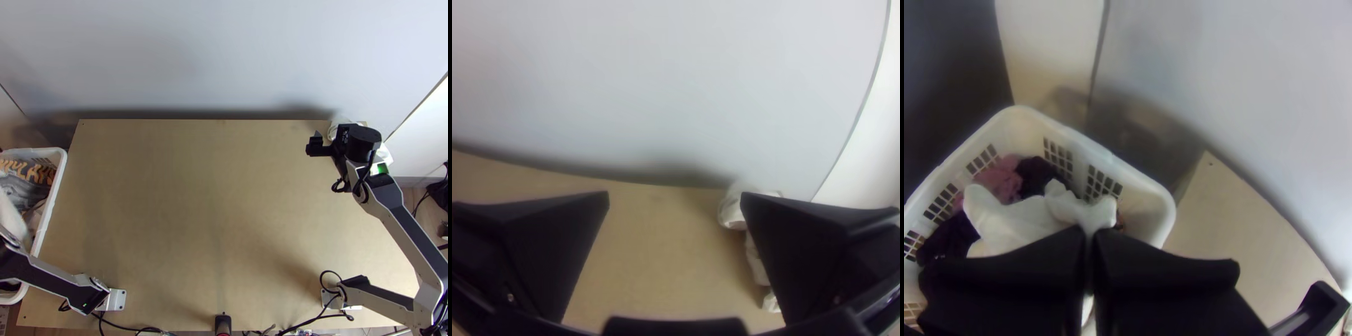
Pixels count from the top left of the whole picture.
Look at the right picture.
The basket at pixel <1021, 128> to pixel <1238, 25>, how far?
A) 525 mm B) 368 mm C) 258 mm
A)
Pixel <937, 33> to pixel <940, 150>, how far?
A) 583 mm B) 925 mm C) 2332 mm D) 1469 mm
A)
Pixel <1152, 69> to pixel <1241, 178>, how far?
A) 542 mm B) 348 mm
B)
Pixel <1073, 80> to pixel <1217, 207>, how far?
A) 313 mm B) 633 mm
B)
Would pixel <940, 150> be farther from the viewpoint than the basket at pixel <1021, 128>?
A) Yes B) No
A)
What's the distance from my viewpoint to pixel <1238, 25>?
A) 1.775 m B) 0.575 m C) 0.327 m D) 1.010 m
C)
